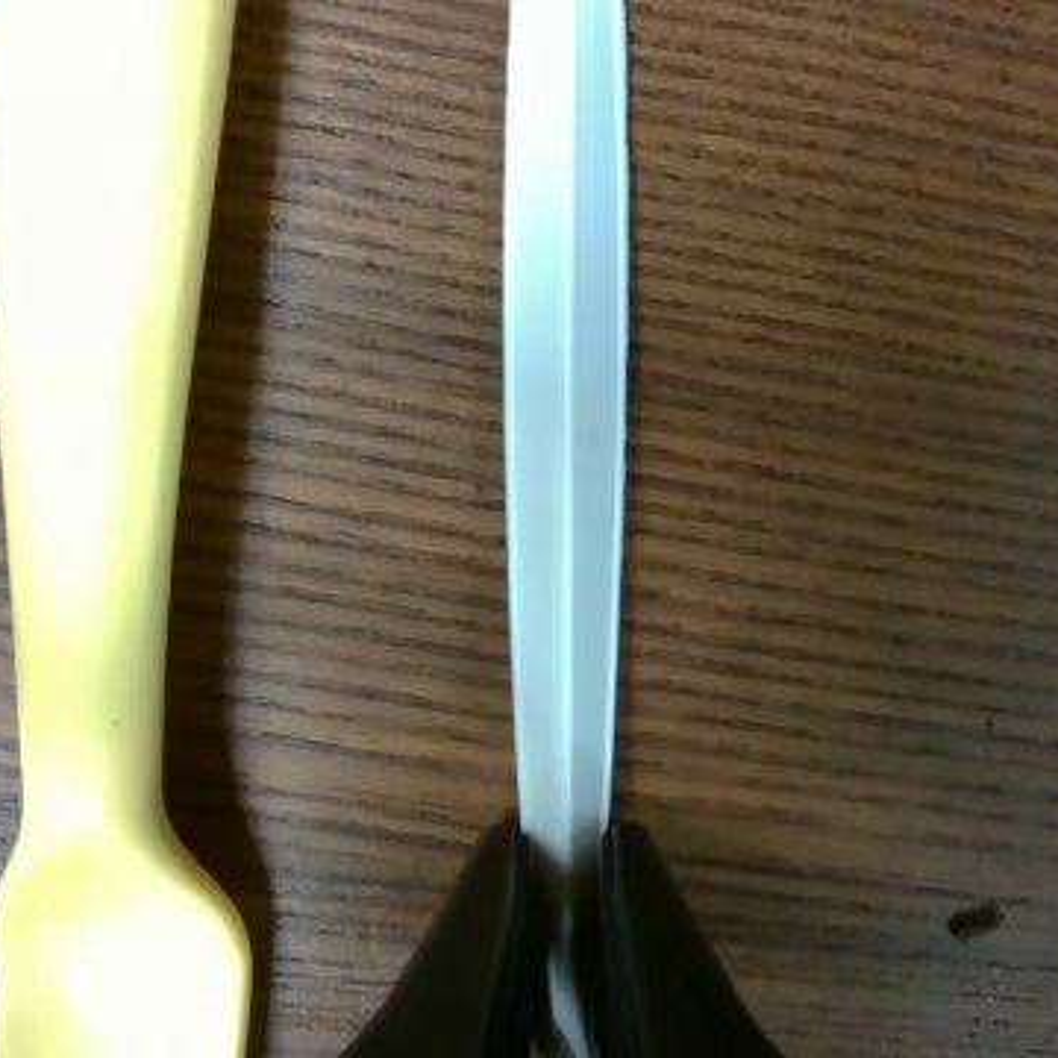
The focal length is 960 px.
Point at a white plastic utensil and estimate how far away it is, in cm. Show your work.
Location: (562, 216)
Opposite edges: (509, 527), (621, 527)
Size in pixels = 621 − 509 = 112 px
Physical size ≈ 1.1 cm
Depth = focal length × physical size / size in pixels = 960 × 1.1 / 112 = 9.4 cm
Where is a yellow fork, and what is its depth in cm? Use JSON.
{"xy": [98, 72], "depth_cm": 7.7}
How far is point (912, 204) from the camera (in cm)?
8.8
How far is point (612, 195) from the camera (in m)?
0.09
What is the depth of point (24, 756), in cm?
8.9
